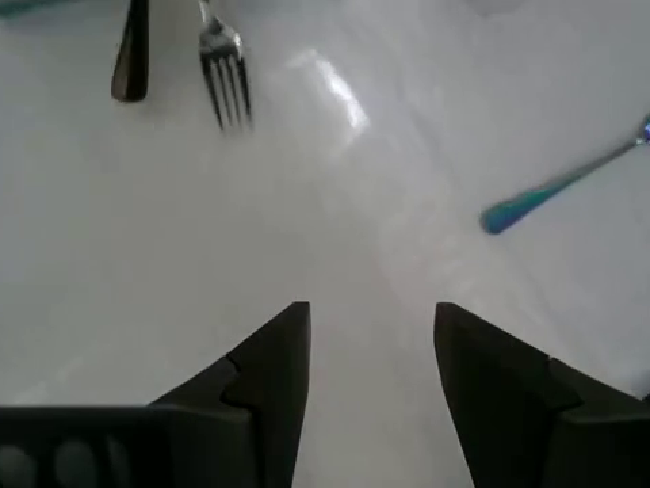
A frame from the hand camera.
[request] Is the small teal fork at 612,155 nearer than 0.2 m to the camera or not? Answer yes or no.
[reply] no
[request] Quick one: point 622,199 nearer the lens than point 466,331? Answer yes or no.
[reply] no
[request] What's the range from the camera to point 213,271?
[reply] around 0.279 m
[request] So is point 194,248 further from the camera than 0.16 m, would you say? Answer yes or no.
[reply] yes
